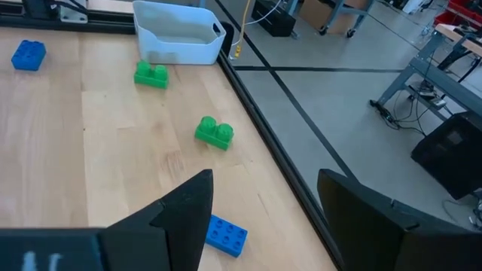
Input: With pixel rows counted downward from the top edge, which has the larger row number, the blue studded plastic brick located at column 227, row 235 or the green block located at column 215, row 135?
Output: The blue studded plastic brick
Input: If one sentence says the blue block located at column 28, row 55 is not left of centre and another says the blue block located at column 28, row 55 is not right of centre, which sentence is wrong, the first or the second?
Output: The first
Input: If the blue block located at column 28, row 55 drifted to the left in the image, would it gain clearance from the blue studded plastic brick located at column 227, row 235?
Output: Yes
